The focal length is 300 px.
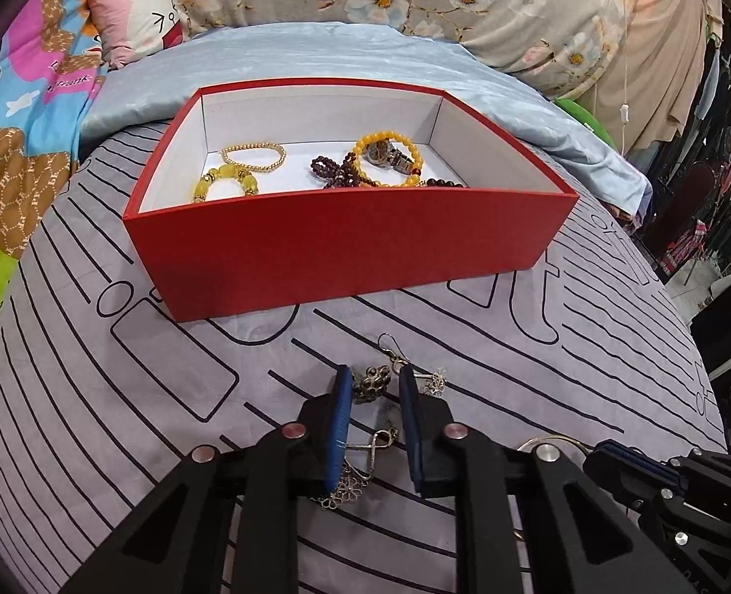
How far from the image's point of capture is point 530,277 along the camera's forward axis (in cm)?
18.9

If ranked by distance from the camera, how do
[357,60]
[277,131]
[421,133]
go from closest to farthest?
[277,131] → [421,133] → [357,60]

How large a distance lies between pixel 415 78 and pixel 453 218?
38.0 centimetres

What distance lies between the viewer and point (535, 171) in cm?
17.1

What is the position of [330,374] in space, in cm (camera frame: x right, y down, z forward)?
(-1.6, 3.4, 13.0)

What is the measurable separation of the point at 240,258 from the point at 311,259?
0.097ft

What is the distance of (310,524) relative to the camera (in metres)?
0.091

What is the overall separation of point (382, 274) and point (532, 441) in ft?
0.375

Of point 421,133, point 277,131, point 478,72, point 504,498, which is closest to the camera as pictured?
point 504,498

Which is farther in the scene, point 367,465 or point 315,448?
point 367,465

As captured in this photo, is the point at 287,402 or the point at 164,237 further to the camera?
the point at 287,402

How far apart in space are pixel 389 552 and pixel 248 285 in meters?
0.126

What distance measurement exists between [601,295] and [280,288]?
0.778 ft

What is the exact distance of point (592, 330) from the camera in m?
0.169

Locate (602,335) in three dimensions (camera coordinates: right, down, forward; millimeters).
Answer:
(169, 29, 167)

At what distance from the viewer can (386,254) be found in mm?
134

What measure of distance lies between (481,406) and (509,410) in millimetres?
16

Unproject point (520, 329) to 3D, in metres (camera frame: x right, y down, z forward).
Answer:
(0.091, 0.019, 0.161)

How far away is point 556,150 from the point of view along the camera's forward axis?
16.08 inches

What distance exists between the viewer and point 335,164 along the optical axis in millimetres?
209

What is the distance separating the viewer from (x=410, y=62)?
0.485m

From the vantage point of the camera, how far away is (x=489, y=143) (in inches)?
8.17

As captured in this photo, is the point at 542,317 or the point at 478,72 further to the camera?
the point at 478,72
